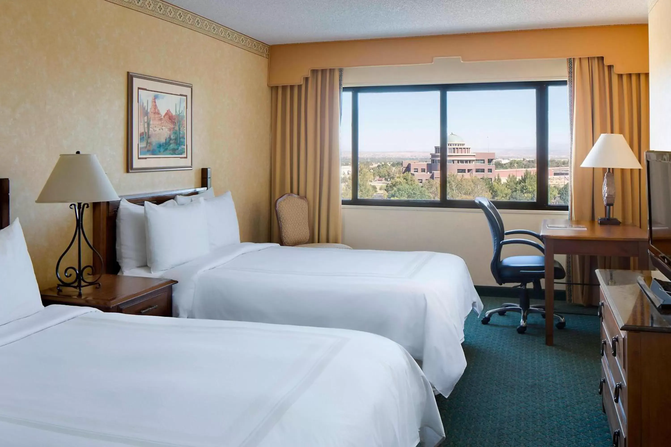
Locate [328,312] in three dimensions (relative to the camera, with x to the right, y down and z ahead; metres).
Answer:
(-0.04, 0.54, 3.43)

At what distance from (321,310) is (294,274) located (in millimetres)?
439

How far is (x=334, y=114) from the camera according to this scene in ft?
20.1

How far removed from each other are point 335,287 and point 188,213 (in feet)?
4.34

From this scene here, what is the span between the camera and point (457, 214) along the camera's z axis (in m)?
6.11

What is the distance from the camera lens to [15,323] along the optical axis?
8.45 feet

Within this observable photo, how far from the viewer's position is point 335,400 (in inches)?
73.7

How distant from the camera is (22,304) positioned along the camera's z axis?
8.71 feet

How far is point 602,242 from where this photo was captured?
424 cm

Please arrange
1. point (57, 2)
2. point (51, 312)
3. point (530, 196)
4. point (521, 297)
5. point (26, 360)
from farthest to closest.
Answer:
point (530, 196), point (521, 297), point (57, 2), point (51, 312), point (26, 360)

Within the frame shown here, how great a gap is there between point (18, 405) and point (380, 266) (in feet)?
8.51

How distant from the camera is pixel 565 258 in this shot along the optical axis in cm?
579

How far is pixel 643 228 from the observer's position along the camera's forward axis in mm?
5250

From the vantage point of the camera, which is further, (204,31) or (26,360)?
(204,31)

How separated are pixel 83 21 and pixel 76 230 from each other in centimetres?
140

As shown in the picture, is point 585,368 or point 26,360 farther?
point 585,368

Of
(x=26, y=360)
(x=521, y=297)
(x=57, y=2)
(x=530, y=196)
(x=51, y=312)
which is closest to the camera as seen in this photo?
(x=26, y=360)

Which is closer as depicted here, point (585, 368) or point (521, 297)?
point (585, 368)

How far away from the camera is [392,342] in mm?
2545

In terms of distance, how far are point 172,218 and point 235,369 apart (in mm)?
2086

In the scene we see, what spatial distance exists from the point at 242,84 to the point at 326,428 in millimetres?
4605

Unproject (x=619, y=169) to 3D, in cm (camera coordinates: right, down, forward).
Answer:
(270, -52, 541)

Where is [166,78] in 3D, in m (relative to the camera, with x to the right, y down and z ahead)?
(-1.36, -1.17, 4.57)
